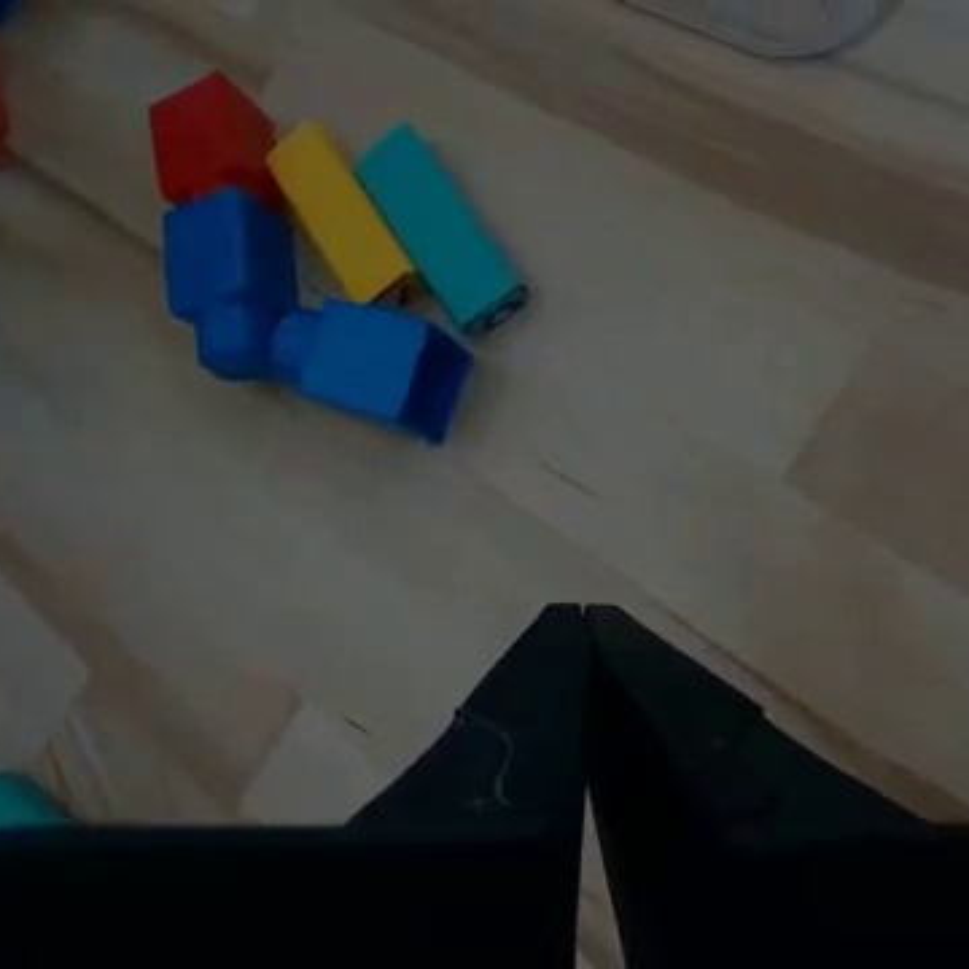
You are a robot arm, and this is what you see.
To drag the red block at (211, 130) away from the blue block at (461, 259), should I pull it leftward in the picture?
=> Yes.
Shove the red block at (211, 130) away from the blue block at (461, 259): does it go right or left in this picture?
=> Left.
